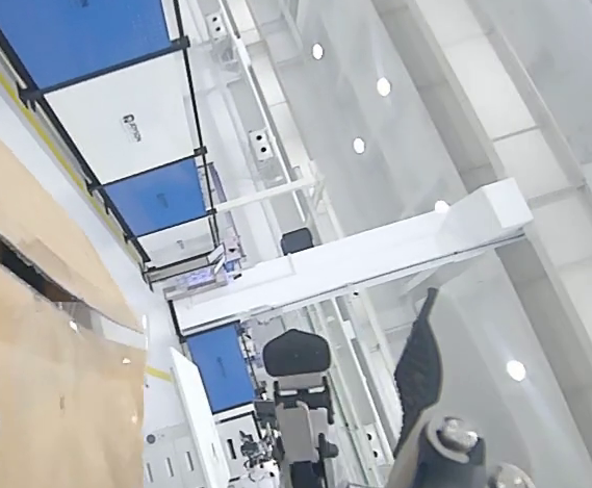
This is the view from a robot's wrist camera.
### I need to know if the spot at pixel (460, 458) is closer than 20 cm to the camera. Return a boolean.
True

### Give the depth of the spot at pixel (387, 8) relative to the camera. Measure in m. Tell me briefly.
From the viewpoint of this photo, the spot at pixel (387, 8) is 6.610 m away.

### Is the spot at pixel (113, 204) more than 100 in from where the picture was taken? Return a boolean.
True

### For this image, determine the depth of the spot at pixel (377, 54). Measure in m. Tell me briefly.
The estimated depth of the spot at pixel (377, 54) from the camera is 6.671 m.

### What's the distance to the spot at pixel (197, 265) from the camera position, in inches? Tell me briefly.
The range from the camera to the spot at pixel (197, 265) is 237.2 in.

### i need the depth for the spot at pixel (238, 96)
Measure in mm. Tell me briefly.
The spot at pixel (238, 96) has a depth from the camera of 6780 mm.

